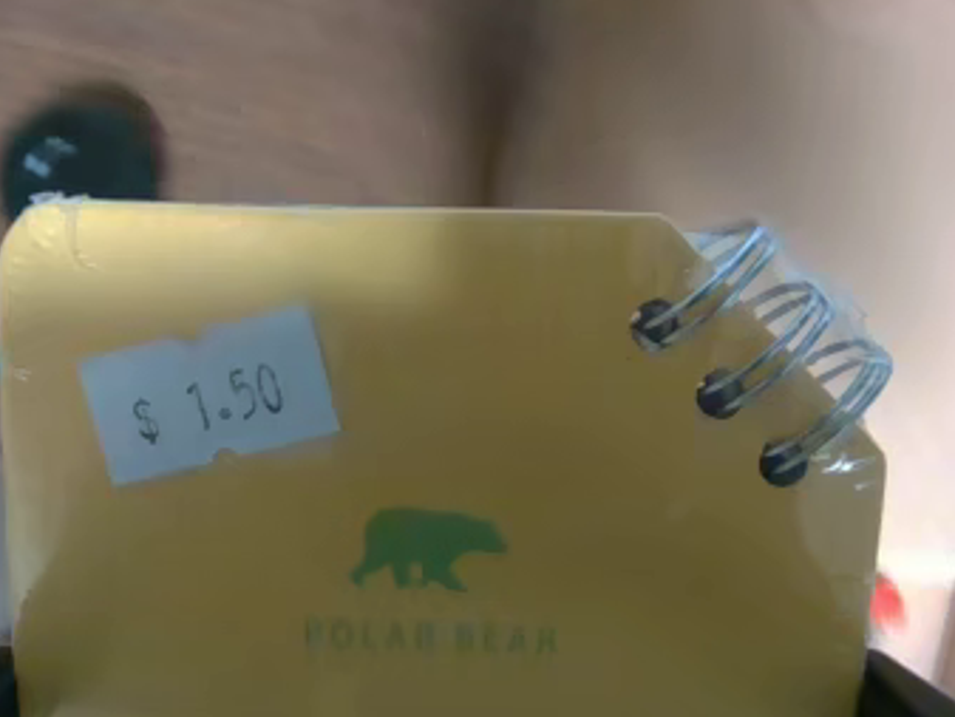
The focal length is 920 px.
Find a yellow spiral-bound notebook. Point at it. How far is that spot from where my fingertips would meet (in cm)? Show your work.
Where the fingertips would meet: pixel (420, 700), depth: about 9.5 cm
Yellow spiral-bound notebook: pixel (423, 517), depth: about 8.1 cm
Forward = object depth - fingertip depth = 8.1 - 9.5 = -1.4 cm
Right of the fingertips: about 0.0 cm
Down from the fingertips: about -2.1 cm
Distance = sqrt(forward^2 + right^2 + down^2) = sqrt((-1.4)^2 + 0.0^2 + (-2.1)^2) = 2.5 cm
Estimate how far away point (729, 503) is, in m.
0.08
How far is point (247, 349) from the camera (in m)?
0.08
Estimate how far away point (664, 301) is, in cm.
7.9
